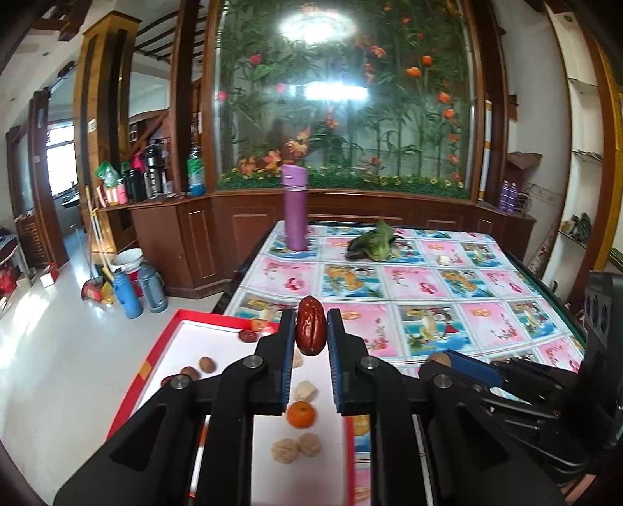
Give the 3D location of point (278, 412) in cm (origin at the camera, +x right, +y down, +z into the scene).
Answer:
(-1.0, 5.1, 6.6)

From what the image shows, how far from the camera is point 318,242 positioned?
685 mm

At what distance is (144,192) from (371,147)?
1559 millimetres

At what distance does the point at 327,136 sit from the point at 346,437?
56.59 inches

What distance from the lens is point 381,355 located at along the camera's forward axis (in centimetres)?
32.4

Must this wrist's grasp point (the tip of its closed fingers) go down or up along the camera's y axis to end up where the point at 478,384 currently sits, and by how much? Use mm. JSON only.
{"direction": "down", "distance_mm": 43}

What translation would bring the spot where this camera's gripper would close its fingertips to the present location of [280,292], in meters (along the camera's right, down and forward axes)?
(-0.056, 0.035, 0.338)

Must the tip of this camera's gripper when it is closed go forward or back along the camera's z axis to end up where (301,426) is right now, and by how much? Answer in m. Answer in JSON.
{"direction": "forward", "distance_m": 0.078}

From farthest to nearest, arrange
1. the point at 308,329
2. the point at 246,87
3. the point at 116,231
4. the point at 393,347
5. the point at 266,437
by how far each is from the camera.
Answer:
the point at 116,231
the point at 246,87
the point at 393,347
the point at 266,437
the point at 308,329

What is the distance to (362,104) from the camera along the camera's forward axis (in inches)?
47.30

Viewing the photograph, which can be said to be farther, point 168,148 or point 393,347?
point 168,148

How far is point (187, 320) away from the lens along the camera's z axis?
344 millimetres

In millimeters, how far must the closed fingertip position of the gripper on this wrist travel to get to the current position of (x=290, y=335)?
32

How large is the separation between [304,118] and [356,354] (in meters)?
1.448

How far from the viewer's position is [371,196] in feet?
4.474

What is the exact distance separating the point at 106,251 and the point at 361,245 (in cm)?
211.0

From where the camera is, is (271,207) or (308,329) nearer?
(308,329)

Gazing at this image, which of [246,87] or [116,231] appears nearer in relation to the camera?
[246,87]

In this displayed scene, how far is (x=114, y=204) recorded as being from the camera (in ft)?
4.293

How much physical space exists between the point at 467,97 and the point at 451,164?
531mm

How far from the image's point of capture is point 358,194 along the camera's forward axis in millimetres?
1363

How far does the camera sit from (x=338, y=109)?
122.5cm

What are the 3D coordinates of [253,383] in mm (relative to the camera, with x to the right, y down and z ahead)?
(-19, 43, 71)

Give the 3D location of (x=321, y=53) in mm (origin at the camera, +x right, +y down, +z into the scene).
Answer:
(76, -1219, 1056)

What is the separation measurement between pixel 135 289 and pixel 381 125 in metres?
2.041

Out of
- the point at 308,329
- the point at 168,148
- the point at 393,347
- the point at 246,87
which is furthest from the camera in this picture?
the point at 168,148

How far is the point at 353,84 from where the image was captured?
1.140 m
